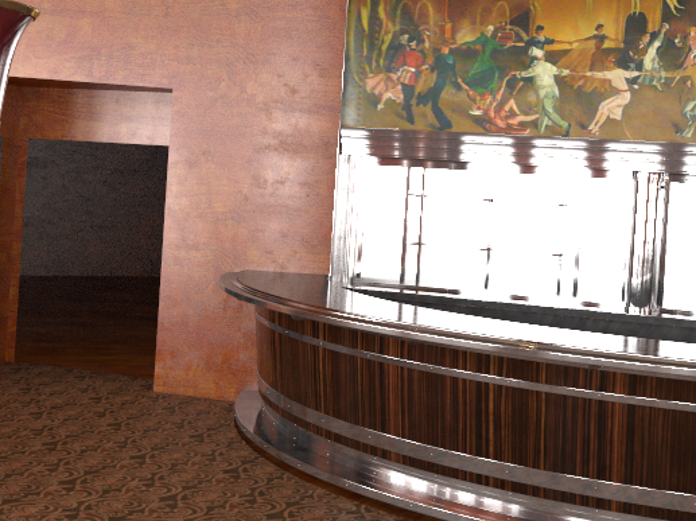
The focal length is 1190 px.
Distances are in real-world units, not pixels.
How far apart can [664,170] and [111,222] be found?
45.4ft

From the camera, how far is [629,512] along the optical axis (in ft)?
19.3

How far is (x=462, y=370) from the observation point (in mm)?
6319

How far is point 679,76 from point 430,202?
2171 mm

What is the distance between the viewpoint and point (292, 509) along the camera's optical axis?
21.4 ft

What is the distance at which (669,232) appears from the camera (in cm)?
875

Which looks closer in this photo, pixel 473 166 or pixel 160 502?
pixel 160 502

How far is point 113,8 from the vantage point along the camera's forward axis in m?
9.59

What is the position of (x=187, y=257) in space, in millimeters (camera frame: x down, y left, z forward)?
(-26, 1279, 9674)

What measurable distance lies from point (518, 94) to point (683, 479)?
12.9 ft

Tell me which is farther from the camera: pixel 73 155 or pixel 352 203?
pixel 73 155

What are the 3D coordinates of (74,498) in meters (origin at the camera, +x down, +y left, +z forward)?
(1.26, 1.45, 6.52)

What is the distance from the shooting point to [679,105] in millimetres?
8494

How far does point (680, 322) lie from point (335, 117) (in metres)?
3.09

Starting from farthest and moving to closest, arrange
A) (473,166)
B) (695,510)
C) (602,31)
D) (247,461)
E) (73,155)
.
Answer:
(73,155) → (473,166) → (602,31) → (247,461) → (695,510)

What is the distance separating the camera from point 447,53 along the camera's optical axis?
912 centimetres

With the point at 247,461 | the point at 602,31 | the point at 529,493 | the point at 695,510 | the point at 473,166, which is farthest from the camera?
the point at 473,166

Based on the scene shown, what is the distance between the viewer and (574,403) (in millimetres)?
5957

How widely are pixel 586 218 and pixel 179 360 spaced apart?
3.43m

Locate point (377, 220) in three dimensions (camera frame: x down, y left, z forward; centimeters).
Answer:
(-33, -24, 959)

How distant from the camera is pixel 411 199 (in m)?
9.49

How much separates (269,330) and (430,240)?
1.93 meters

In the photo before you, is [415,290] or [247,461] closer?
[247,461]
